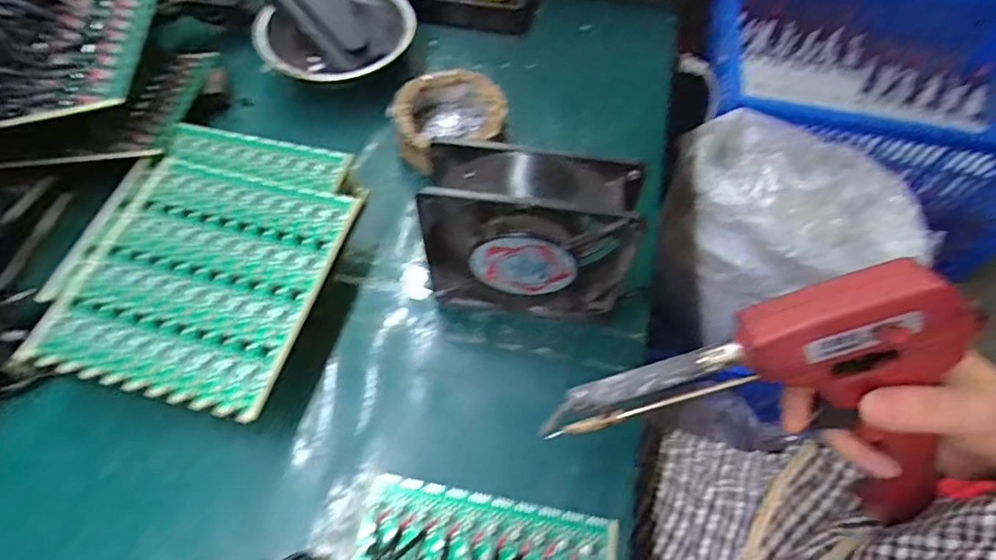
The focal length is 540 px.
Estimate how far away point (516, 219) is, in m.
0.31
